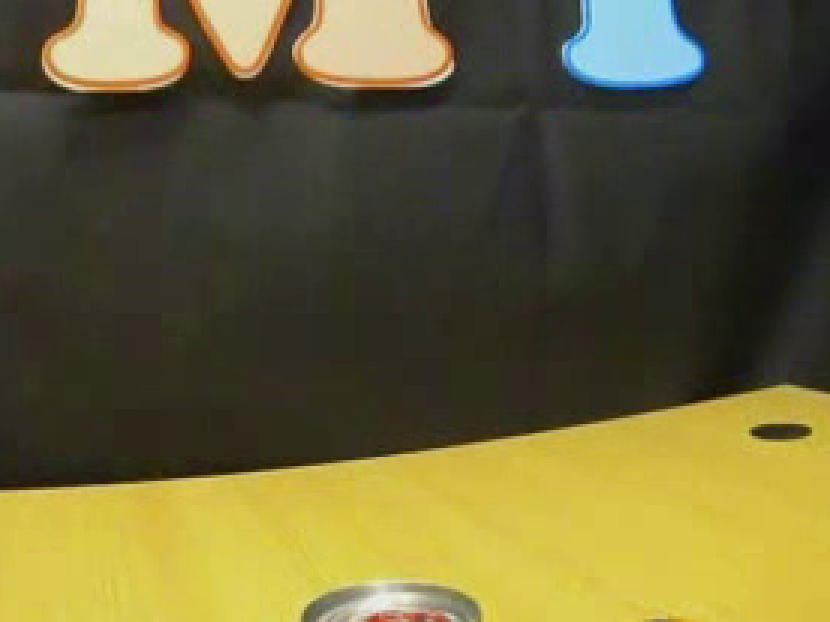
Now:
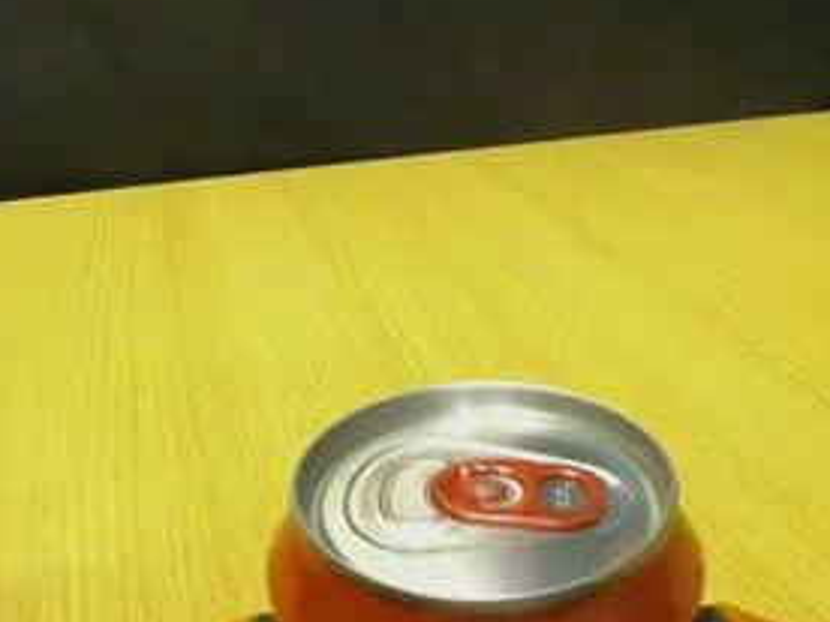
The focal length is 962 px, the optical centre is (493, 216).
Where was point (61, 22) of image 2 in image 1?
[53, 347]
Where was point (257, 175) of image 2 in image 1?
[214, 476]
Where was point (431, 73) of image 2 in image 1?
[355, 390]
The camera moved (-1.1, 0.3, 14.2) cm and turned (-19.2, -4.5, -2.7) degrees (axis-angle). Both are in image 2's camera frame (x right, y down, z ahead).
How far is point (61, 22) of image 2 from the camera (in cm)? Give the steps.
Match in image 1: (53, 347)
Lens distortion: too large to triangulate
Estimated depth ≈ 52.8 cm
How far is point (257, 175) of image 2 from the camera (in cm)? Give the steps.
Match in image 1: (214, 476)
Lens distortion: too large to triangulate
Estimated depth ≈ 60.0 cm
